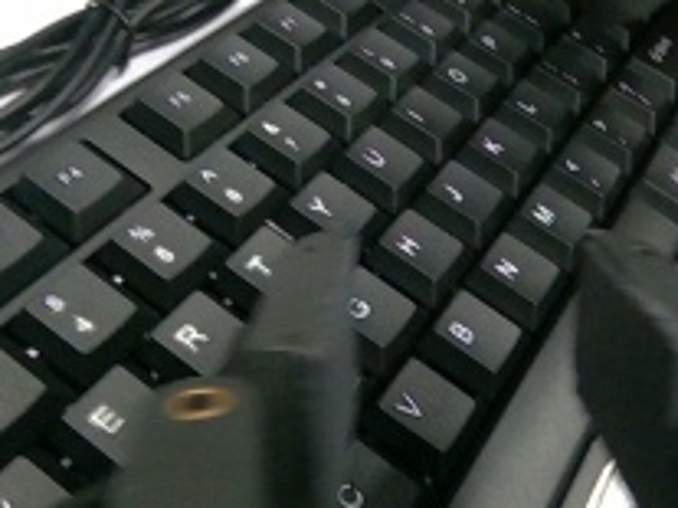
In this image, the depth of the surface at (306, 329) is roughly 79 mm.
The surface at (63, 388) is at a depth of 122 mm.
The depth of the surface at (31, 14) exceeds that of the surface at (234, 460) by 134 mm.
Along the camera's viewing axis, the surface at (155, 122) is 155 mm out.
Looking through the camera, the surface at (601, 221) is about 164 mm away.
